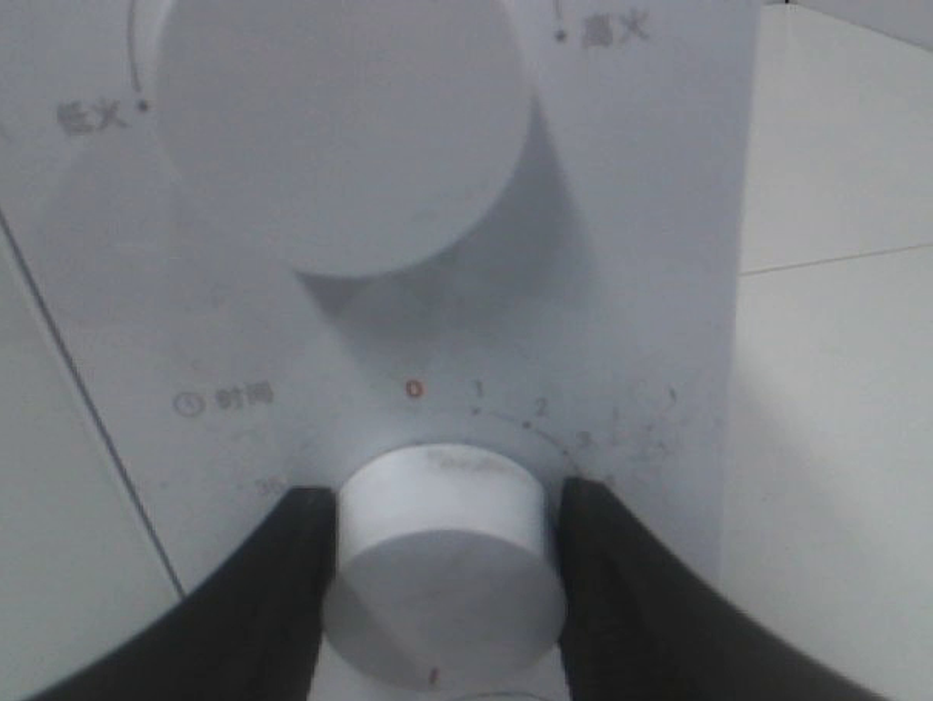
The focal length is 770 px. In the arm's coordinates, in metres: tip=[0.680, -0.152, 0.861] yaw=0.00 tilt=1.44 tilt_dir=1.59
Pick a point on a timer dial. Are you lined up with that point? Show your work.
Timer dial: at (341, 125)
Where the gripper would land if lowered straight down: (441, 541)
Error right in the image ≈ -0.001 m
Error up in the image ≈ -0.015 m, after correcting for the viewing angle (in raw pixels, the point is above the landing spot)
Image right, in the arm's axes = (cos(yaw), sin(yaw)) = (cos(0.00), sin(0.00)) = (1.000, 0.000)
Image up, in the arm's axes = (-sin(yaw), cos(yaw)) = (0.000, 1.000)
Move = error right × image right + error up × image up = -0.001 × (1.000, 0.000) + (-0.015) × (0.000, 1.000) = (-0.001, -0.015) m
Target = tip + move = (0.680, -0.152) + (-0.001, -0.015) = (0.679, -0.167) m
Distance to move = √((-0.001)² + (-0.015)²) = 0.015 m
Lined up (within 0.02 m)? 0.015 < 0.02, so yes
